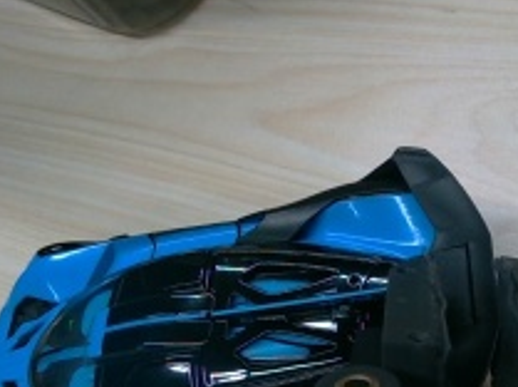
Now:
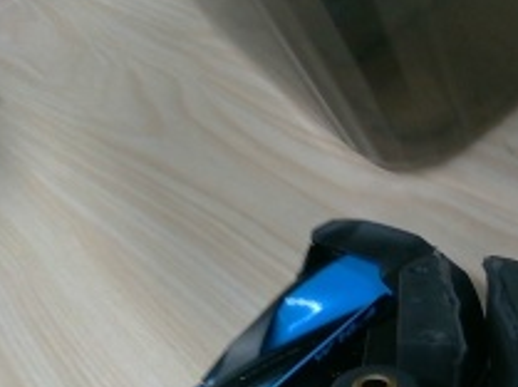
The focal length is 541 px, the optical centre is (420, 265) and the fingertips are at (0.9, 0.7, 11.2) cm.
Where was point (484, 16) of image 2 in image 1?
out of view
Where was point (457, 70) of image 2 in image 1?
out of view
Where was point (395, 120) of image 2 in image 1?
out of view
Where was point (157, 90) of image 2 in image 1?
out of view
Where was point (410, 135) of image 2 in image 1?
[152, 5]
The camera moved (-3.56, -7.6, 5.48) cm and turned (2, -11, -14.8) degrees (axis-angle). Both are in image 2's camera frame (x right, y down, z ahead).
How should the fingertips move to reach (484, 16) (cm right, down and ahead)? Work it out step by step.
In image 1: out of view, so can't triangulate
Depth by eye ~ 15.2 cm
Right of the camera = (x - centre x) * depth / focal length = (484 - 420) * 15.2 / 541 = 1.8 cm
Down from the camera = (y - centre y) * depth / focal length = (16 - 265) * 15.2 / 541 = -7.0 cm
Offset = (right, down, depth) - fingertips = (1.8, -7.0, 15.2) - (0.9, 0.7, 11.2) = (0.9, -7.7, 4.0) cm
If I closed now, would that point be between the fingertips? no
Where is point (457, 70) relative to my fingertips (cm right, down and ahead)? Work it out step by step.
In image 1: out of view, so can't triangulate
Depth by eye ~ 15.9 cm
Right of the camera = (x - centre x) * depth / focal length = (457 - 420) * 15.9 / 541 = 1.1 cm
Down from the camera = (y - centre y) * depth / focal length = (70 - 265) * 15.9 / 541 = -5.7 cm
Offset = (right, down, depth) - fingertips = (1.1, -5.7, 15.9) - (0.9, 0.7, 11.2) = (0.2, -6.4, 4.7) cm
If I closed now, would that point be between the fingertips? no
